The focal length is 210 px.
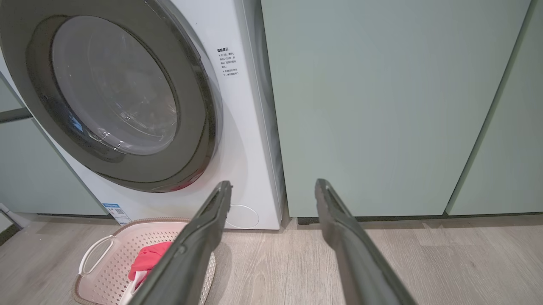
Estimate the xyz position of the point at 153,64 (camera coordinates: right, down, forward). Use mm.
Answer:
(-237, -181, 407)

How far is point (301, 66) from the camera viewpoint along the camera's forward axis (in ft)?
1.225

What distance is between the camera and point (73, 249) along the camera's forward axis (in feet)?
2.430

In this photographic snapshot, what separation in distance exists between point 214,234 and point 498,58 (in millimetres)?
519

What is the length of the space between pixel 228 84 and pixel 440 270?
2.194 ft

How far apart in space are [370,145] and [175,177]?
0.460 m

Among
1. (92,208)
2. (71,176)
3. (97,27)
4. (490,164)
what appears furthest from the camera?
(92,208)

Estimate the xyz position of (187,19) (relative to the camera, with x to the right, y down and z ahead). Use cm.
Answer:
(-14.4, -23.2, 34.7)

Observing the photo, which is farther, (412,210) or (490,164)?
(412,210)

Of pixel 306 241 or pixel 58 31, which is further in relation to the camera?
pixel 306 241

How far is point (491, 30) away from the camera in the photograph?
1.013 feet

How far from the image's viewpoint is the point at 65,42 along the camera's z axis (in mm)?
404

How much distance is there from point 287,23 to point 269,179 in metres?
0.344

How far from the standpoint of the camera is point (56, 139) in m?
0.501

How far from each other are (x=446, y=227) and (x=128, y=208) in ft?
3.278

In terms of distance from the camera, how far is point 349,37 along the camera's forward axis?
1.116 ft

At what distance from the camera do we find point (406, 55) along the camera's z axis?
345mm

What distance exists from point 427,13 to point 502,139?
1.033 ft

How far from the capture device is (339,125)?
42.9 cm

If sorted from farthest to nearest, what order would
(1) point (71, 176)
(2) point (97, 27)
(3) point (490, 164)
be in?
(1) point (71, 176)
(3) point (490, 164)
(2) point (97, 27)

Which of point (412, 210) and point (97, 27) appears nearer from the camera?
point (97, 27)

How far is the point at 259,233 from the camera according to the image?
0.675 meters

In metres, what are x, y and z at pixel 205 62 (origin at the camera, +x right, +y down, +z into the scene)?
(-0.124, -0.174, 0.385)
